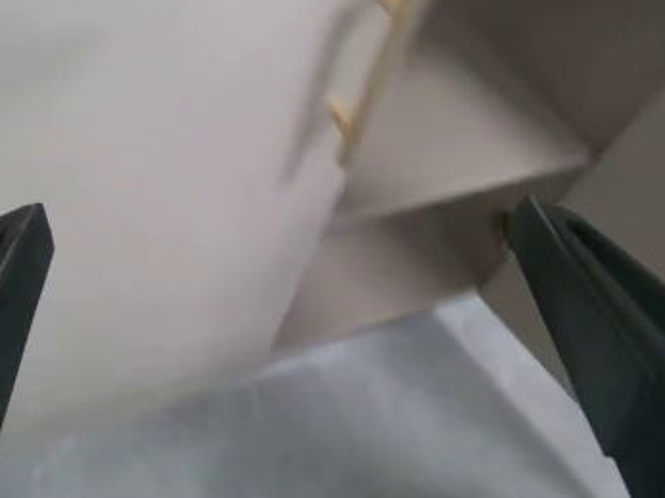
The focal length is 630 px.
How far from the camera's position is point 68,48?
24.1 centimetres

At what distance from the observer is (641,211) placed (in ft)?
2.367

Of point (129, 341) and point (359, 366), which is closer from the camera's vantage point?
point (129, 341)

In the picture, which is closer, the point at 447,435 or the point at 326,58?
the point at 326,58

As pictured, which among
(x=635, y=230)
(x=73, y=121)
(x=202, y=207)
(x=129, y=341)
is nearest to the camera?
(x=73, y=121)

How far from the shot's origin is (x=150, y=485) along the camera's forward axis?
0.792 meters

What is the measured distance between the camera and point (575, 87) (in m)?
0.753

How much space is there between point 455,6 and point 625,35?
0.246m

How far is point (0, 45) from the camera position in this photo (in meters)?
0.223

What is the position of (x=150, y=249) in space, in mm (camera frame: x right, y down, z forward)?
(-124, 1, 411)

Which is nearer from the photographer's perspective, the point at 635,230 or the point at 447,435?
the point at 635,230

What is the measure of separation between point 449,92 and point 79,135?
0.543m

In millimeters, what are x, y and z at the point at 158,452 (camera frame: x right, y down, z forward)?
(-237, 277, 818)

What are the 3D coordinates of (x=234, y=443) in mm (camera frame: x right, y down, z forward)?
(-138, 271, 857)

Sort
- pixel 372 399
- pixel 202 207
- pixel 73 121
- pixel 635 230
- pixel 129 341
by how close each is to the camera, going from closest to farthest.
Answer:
pixel 73 121
pixel 202 207
pixel 129 341
pixel 635 230
pixel 372 399

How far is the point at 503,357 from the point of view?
1.070m

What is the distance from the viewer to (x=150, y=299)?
47.8 centimetres

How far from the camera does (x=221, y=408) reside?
0.878 m

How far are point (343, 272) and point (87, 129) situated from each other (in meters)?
0.636

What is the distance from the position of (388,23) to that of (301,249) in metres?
0.246

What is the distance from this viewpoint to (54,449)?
77.2 cm

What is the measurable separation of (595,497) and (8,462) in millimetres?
836

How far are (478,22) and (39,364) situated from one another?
686mm
